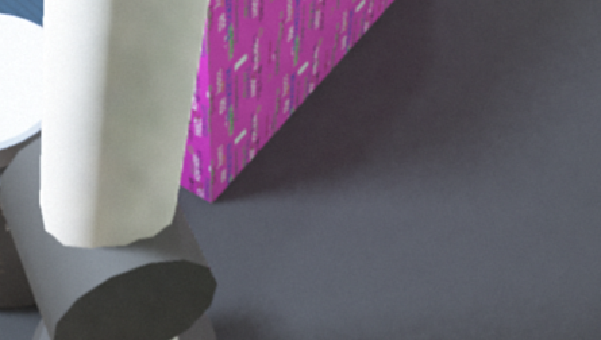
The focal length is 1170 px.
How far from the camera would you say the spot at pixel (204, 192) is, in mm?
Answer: 559
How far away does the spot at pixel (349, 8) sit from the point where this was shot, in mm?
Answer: 594
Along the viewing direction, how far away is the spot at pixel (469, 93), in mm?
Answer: 613
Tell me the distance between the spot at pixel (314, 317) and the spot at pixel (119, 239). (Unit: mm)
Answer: 175
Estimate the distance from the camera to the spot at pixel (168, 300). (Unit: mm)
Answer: 396
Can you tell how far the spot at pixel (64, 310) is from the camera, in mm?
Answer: 374
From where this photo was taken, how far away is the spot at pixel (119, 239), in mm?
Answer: 373
